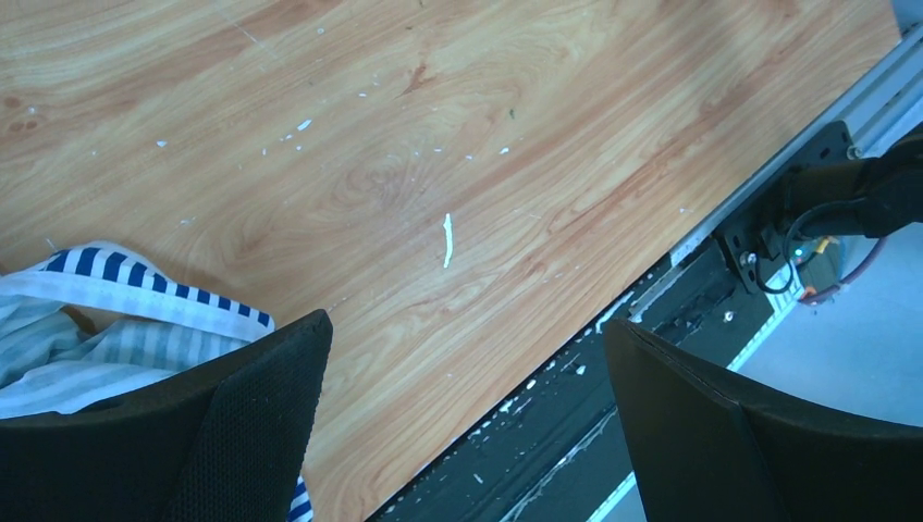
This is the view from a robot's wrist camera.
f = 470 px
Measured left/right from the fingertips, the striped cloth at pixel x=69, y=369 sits 161 millimetres to the left.
